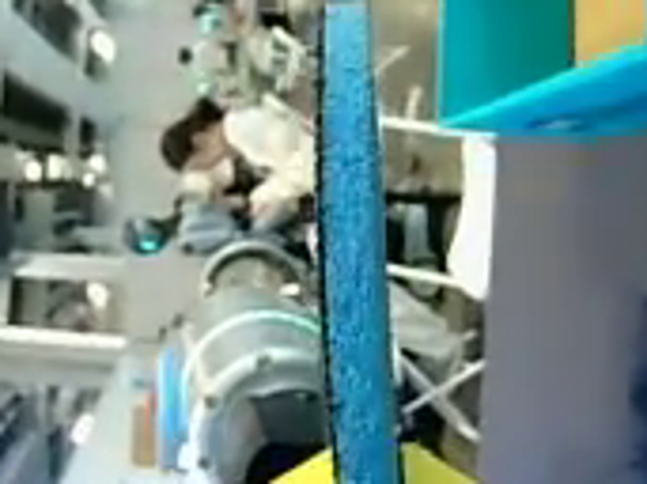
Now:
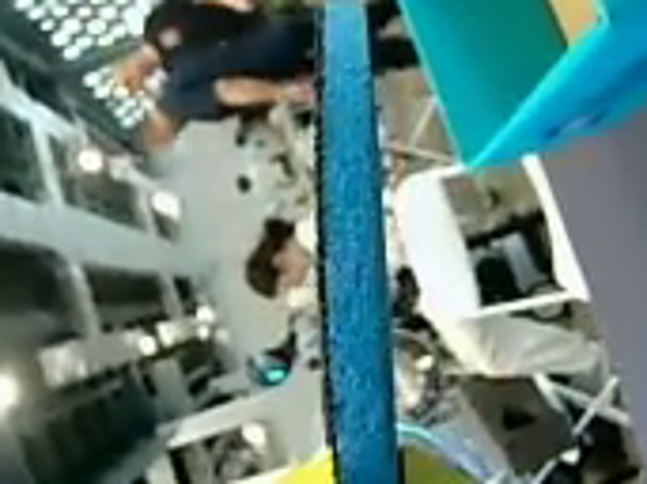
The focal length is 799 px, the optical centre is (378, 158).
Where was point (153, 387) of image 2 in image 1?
[21, 212]
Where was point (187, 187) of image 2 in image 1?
[129, 37]
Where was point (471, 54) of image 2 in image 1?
[488, 24]
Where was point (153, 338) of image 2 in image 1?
[40, 166]
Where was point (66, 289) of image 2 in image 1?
out of view
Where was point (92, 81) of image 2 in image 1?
out of view
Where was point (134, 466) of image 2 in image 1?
out of view
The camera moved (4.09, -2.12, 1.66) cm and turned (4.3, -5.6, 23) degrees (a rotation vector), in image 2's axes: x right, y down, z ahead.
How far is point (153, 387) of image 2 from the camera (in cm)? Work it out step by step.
Match in image 1: (21, 212)
Lens distortion: too large to triangulate
Depth: about 735.7 cm
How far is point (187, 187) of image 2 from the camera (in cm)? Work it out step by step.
Match in image 1: (129, 37)
Lens distortion: too large to triangulate
Depth: about 719.9 cm
